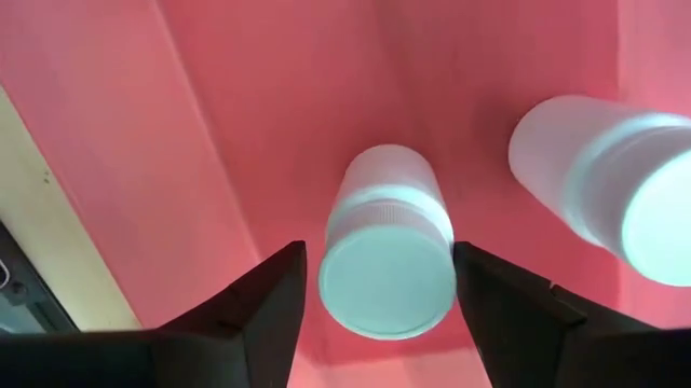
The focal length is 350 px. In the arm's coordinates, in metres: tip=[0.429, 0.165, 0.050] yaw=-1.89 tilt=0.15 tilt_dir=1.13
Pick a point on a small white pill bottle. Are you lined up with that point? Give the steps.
Small white pill bottle: at (385, 247)
Going straight down, the gripper lands at: (384, 253)
Offset right in the image ≈ 0.001 m
Offset up in the image ≈ 0.013 m
Image right, in the arm's axes = (cos(yaw), sin(yaw)) = (cos(-1.89), sin(-1.89)) = (-0.314, -0.949)
Image up, in the arm's axes = (-sin(yaw), cos(yaw)) = (0.949, -0.314)
Move = offset right × image right + offset up × image up = 0.001 × (-0.314, -0.949) + 0.013 × (0.949, -0.314) = (0.012, -0.005) m
New position = tip + move = (0.429, 0.165) + (0.012, -0.005) = (0.441, 0.160) m
Distance to move = √(0.012² + (-0.005)²) = 0.013 m
Lined up (within 0.02 m)? 0.013 < 0.02, so yes
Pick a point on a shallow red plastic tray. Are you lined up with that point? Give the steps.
Shallow red plastic tray: at (248, 97)
Going straight down, the gripper lands at: (384, 253)
Offset right in the image ≈ -0.062 m
Offset up in the image ≈ 0.043 m
Image right, in the arm's axes = (cos(yaw), sin(yaw)) = (cos(-1.89), sin(-1.89)) = (-0.314, -0.949)
Image up, in the arm's axes = (-sin(yaw), cos(yaw)) = (0.949, -0.314)
Move = offset right × image right + offset up × image up = -0.062 × (-0.314, -0.949) + 0.043 × (0.949, -0.314) = (0.060, 0.045) m
New position = tip + move = (0.429, 0.165) + (0.060, 0.045) = (0.489, 0.210) m
Distance to move = √(0.060² + 0.045²) = 0.075 m
Lined up (within 0.02 m)? 0.075 ≥ 0.02, so no
